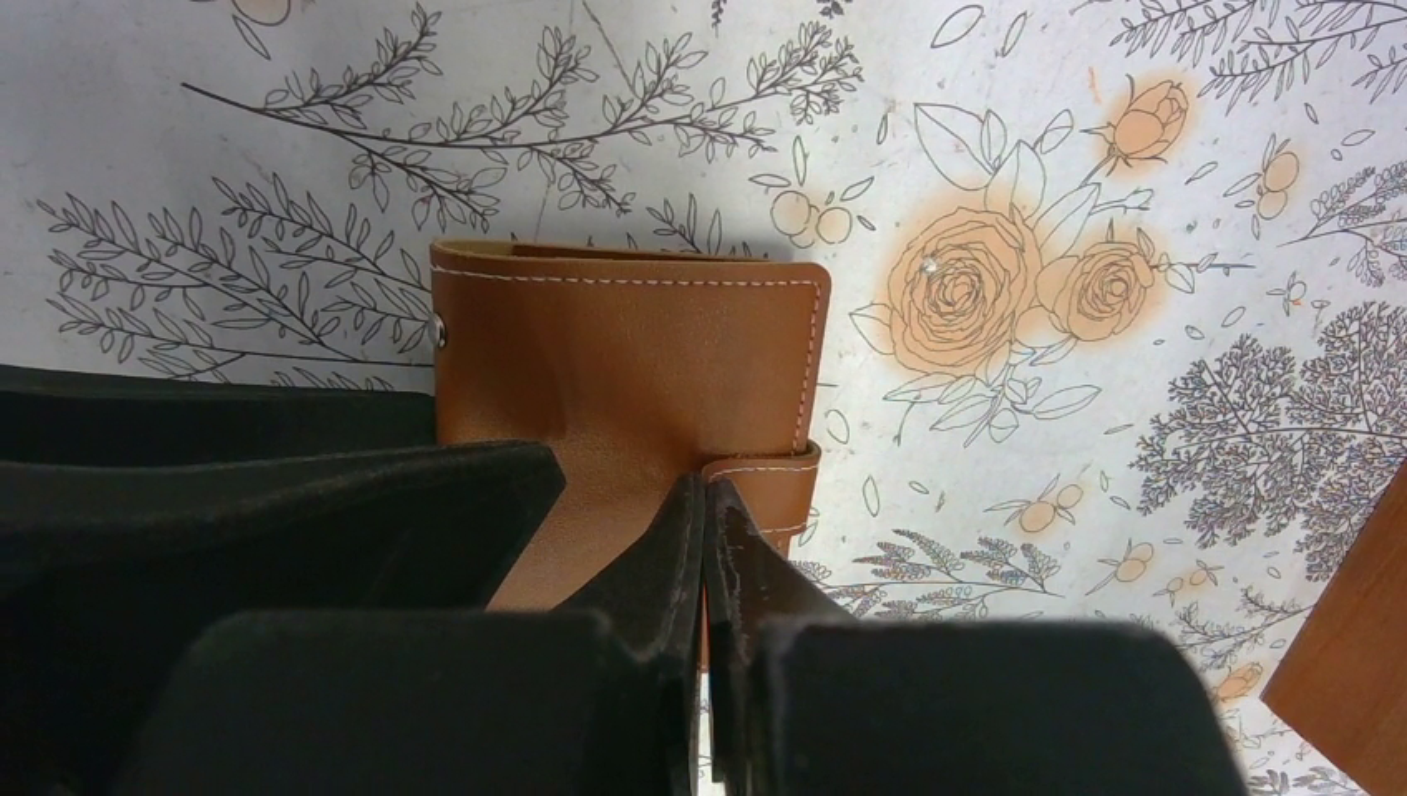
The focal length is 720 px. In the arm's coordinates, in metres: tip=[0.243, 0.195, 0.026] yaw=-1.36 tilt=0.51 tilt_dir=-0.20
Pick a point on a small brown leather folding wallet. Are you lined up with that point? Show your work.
Small brown leather folding wallet: pixel (632, 357)
Where the gripper would land: (685, 444)
Offset right in the picture ≈ -0.013 m
Offset up in the picture ≈ 0.029 m
Picture right, in the arm's axes = (cos(yaw), sin(yaw)) = (cos(-1.36), sin(-1.36)) = (0.209, -0.978)
Picture up, in the arm's axes = (-sin(yaw), cos(yaw)) = (0.978, 0.209)
Move = offset right × picture right + offset up × picture up = -0.013 × (0.209, -0.978) + 0.029 × (0.978, 0.209) = (0.026, 0.019) m
Goal = tip + move = (0.243, 0.195) + (0.026, 0.019) = (0.269, 0.214) m
Distance to move = √(0.026² + 0.019²) = 0.032 m
Lined up (within 0.02 m)? 0.032 ≥ 0.02, so no
